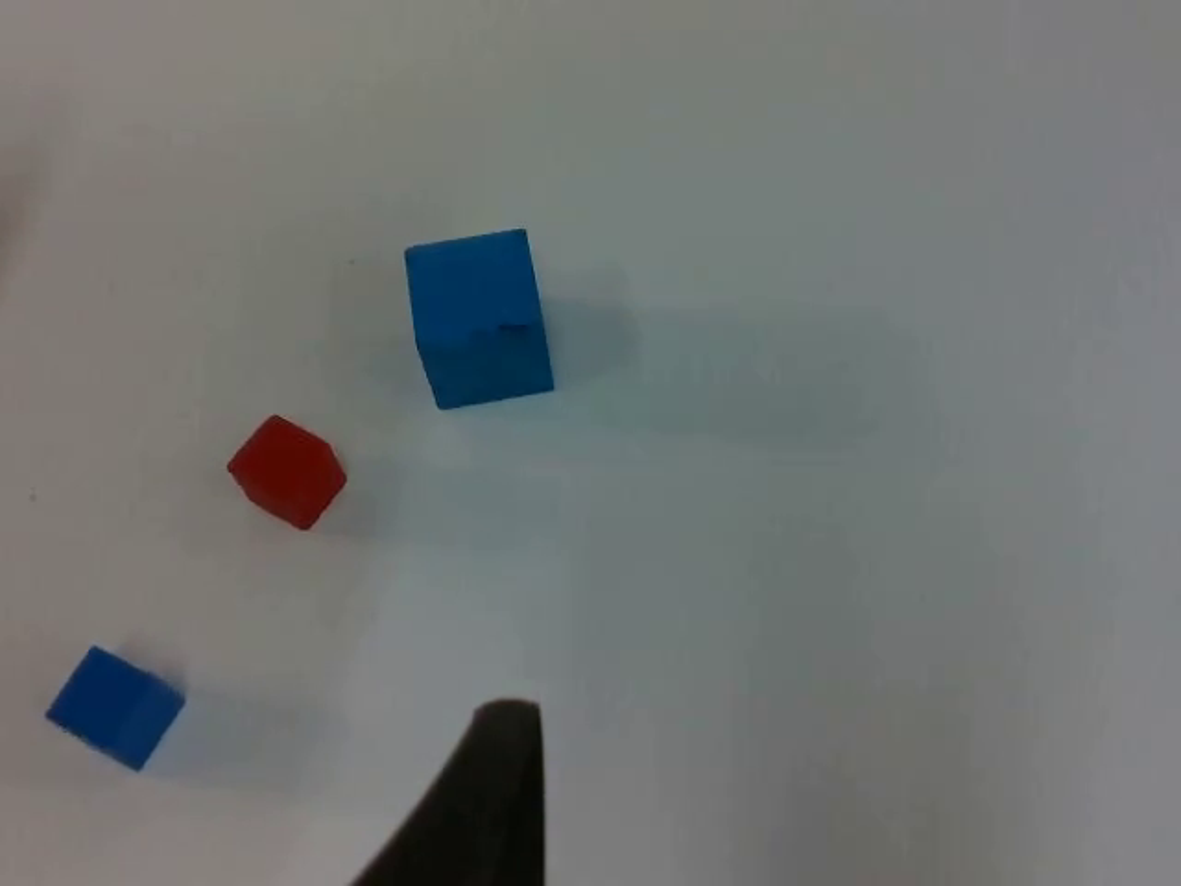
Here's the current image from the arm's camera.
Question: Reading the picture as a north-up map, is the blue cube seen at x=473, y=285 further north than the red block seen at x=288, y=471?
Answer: yes

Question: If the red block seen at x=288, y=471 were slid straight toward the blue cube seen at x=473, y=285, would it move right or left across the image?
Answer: right

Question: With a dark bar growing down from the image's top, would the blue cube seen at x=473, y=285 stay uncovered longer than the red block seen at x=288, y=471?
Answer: no

